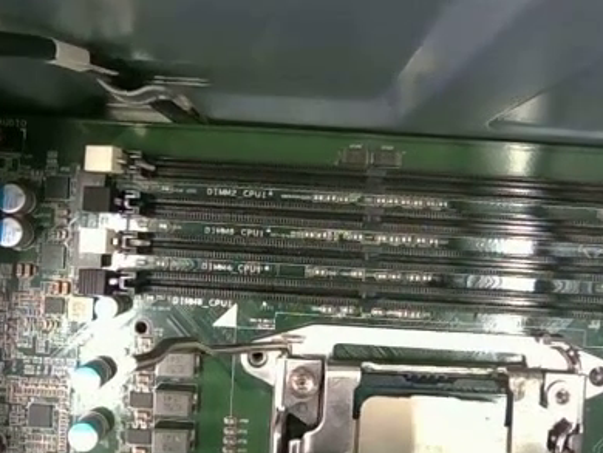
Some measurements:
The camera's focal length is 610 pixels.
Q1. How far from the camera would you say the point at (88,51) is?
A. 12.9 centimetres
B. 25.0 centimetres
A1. A

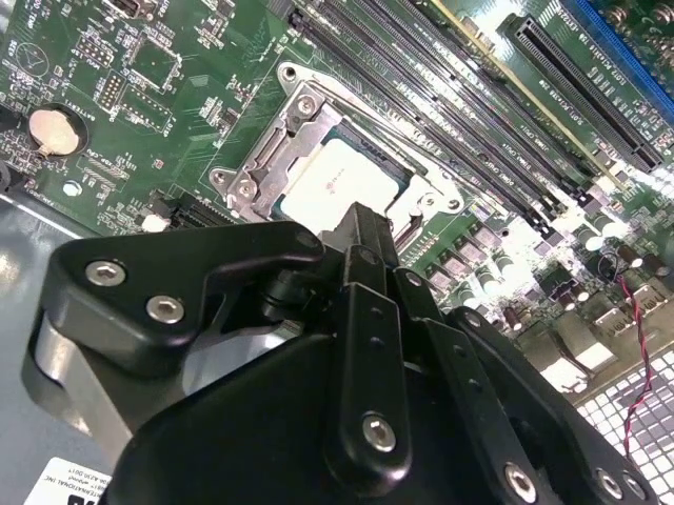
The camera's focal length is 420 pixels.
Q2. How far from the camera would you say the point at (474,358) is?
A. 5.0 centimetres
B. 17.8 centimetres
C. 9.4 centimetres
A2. C

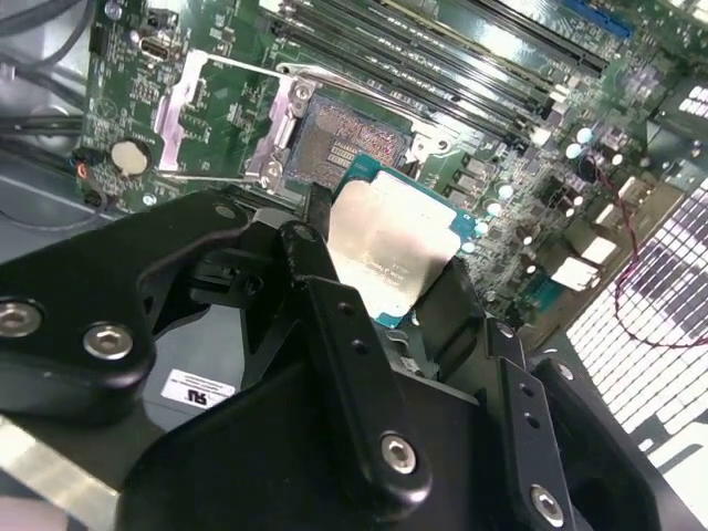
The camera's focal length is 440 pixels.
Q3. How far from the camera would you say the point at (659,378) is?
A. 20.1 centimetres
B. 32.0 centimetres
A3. A

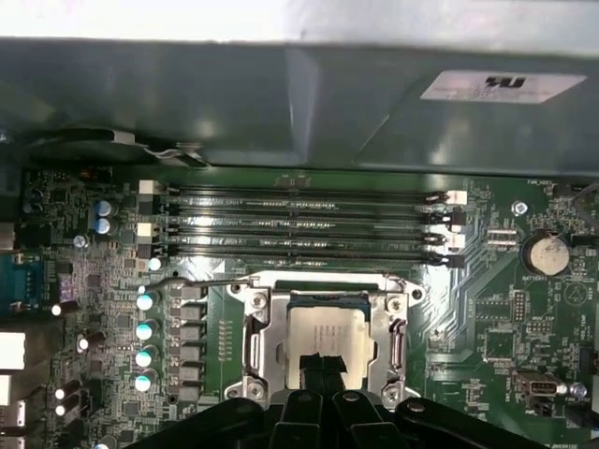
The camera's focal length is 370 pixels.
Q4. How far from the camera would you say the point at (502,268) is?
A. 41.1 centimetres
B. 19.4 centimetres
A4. B

